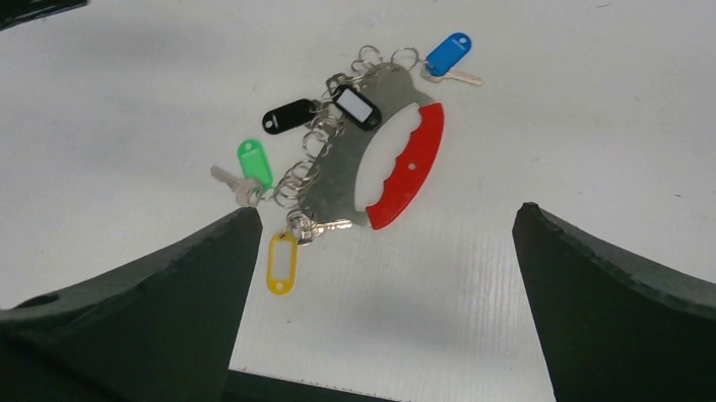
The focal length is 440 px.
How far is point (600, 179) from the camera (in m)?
0.35
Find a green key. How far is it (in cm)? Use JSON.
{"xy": [253, 161], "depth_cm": 37.0}
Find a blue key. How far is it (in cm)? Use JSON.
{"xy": [450, 54], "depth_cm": 37.9}
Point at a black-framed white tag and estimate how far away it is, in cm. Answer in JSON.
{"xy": [356, 107], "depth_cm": 37.2}
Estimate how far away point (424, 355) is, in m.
0.33
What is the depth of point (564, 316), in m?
0.11
